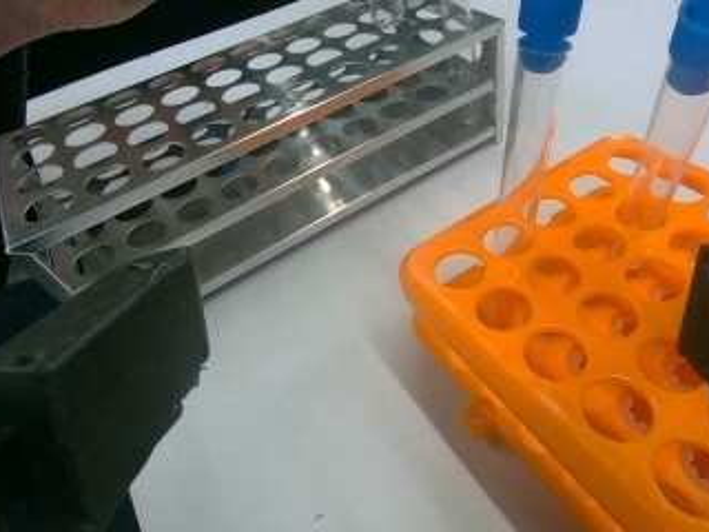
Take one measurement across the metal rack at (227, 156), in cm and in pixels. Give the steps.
Actual span ≈ 24.1 cm
Opposite edges: (7, 251), (499, 61)
Span in the image = √((499 − 7)² + (251 − 61)²) = 527 px
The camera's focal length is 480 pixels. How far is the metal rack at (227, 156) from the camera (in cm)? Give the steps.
Distance = focal length × actual span ÷ span in the image = 480 × 24.1 ÷ 527 = 22.0 cm
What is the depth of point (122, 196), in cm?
18.7
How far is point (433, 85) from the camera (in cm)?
26.5
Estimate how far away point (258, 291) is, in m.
0.240
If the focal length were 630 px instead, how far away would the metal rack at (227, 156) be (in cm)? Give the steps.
Distance = focal length × actual span ÷ span in the image = 630 × 24.1 ÷ 527 = 28.8 cm
